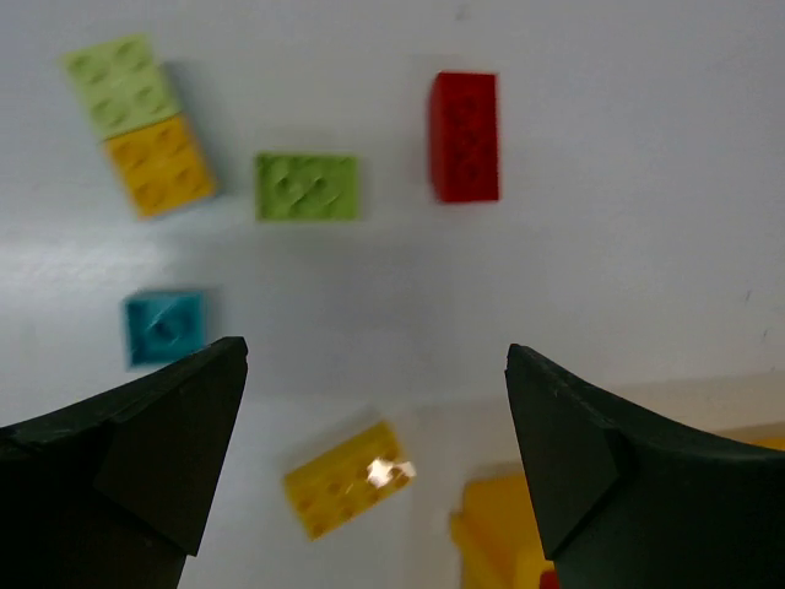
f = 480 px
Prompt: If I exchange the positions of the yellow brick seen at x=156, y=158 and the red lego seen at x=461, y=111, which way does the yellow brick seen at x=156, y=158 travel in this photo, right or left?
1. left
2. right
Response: 2. right

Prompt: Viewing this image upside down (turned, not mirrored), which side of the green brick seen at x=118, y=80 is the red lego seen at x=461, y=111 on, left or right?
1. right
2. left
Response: 2. left

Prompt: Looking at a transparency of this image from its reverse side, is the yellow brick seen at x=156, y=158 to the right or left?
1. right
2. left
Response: 1. right

